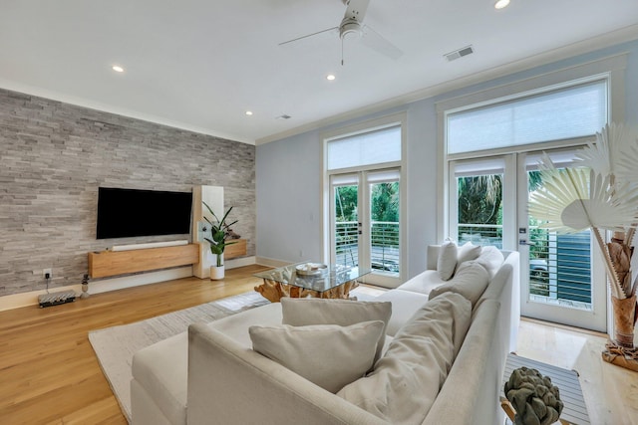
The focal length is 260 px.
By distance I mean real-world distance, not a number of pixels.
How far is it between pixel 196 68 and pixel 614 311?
4751mm

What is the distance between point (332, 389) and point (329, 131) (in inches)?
177

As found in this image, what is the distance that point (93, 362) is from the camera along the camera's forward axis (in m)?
2.25

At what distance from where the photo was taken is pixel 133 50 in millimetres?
2699

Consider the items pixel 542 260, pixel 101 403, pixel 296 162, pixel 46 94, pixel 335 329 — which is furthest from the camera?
pixel 296 162

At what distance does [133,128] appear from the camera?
443 cm

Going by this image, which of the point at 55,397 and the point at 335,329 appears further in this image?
the point at 55,397

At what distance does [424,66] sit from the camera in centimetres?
306

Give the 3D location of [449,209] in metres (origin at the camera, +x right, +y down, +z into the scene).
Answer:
(1.78, -0.04, 3.62)

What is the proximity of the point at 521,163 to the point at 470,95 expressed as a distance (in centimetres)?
106

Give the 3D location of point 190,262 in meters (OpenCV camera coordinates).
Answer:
(-2.35, 0.92, 4.85)

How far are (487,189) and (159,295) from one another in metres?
4.85

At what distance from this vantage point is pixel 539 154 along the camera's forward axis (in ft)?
9.85

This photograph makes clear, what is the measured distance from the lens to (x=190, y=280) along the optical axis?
4844 mm

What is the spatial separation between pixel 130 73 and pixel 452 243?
4305mm

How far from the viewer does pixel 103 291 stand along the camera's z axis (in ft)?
13.5

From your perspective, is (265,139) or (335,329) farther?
(265,139)

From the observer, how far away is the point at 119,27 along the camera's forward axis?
7.75 ft

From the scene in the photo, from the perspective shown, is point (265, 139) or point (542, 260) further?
point (265, 139)

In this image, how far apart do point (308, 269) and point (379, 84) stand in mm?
2576

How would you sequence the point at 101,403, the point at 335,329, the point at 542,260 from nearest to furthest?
the point at 335,329 < the point at 101,403 < the point at 542,260

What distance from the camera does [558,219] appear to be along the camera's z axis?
2256 millimetres

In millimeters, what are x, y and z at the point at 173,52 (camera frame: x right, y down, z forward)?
(-1503, -1663, 2738)
